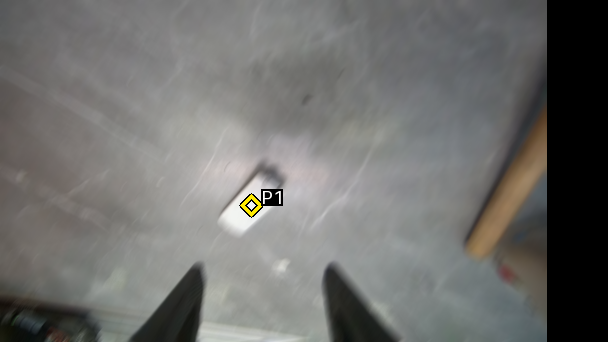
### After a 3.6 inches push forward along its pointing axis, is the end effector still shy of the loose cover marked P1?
no

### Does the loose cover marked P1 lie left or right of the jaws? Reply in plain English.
I'd say left.

